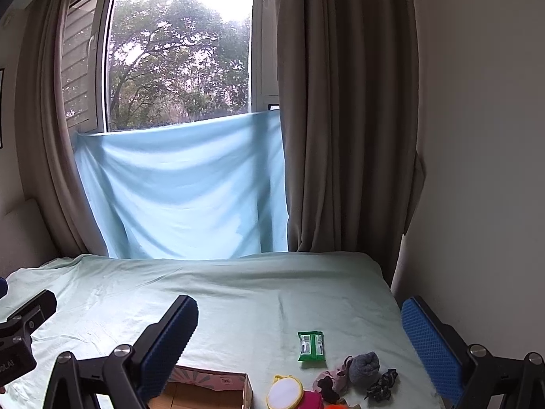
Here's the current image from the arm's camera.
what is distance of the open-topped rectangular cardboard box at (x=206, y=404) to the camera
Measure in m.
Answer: About 0.474 m.
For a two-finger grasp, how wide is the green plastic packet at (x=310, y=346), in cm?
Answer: About 6.8 cm.
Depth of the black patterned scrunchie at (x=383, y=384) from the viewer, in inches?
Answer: About 19.5 in.
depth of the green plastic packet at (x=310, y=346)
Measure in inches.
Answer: About 25.0 in.
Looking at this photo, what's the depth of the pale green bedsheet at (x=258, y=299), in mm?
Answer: About 835 mm.
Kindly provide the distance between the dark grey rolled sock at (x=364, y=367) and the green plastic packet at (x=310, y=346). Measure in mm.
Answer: About 177 mm.
